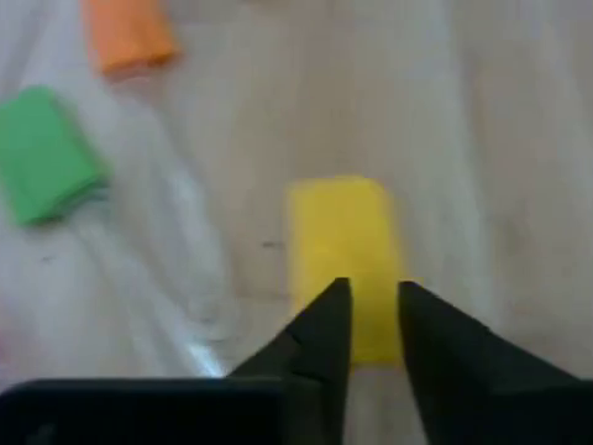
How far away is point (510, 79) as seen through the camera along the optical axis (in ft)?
0.461

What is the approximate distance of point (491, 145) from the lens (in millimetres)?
130

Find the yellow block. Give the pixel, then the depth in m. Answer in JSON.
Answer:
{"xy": [366, 346], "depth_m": 0.104}

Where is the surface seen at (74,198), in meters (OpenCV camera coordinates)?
(-0.075, -0.008, 0.144)

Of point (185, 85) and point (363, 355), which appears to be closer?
point (363, 355)

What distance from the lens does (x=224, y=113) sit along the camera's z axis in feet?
0.502

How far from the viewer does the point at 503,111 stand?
0.444 ft

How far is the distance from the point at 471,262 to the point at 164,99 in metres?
0.127

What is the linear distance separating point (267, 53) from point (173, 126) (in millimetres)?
48

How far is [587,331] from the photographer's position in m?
0.102

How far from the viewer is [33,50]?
18.3 centimetres

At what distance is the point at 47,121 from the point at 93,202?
0.040 meters

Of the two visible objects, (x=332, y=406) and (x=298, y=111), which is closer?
(x=332, y=406)

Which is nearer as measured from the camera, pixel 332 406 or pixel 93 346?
pixel 332 406

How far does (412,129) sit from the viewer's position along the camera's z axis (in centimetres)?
13.8

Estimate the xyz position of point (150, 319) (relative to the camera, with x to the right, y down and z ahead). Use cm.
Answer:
(-4.3, 2.9, 12.3)

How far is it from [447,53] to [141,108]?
0.120 meters

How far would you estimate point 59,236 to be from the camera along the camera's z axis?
0.461 ft
